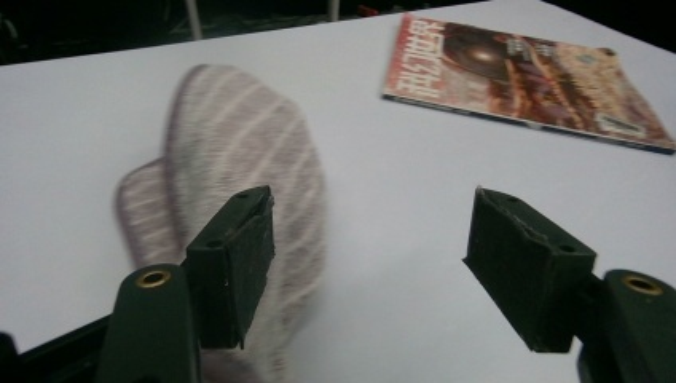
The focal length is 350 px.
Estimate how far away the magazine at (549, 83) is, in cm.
35.7
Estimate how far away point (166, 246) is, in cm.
19.6
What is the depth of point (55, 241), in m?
0.192
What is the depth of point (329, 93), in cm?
32.4
